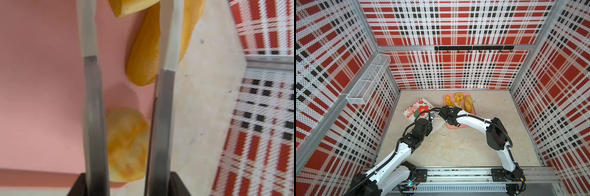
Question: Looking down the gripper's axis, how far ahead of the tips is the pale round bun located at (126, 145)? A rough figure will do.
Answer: 3 inches.

